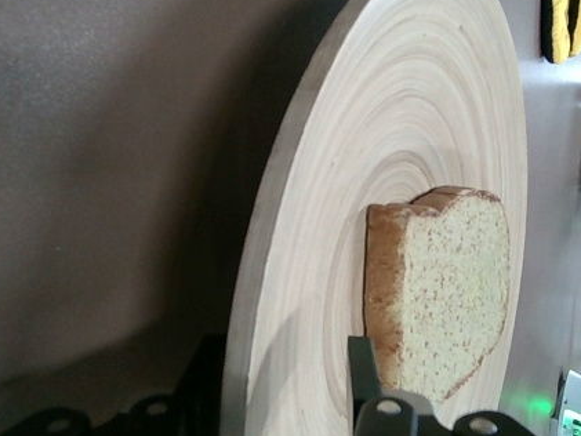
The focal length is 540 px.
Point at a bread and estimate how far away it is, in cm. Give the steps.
Pixel: (456, 287)
Endpoints: (436, 188), (436, 404)
Span in pixels = 404 - 188 = 216 px
Real span ≈ 11.3 cm
Depth = focal length * real span / span in pixels = 540 * 11.3 / 216 = 28.2 cm
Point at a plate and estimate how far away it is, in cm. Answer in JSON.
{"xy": [398, 95], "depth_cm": 23.5}
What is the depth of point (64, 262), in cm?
13.3
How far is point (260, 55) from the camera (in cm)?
18.9
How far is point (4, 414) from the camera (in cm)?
12.4
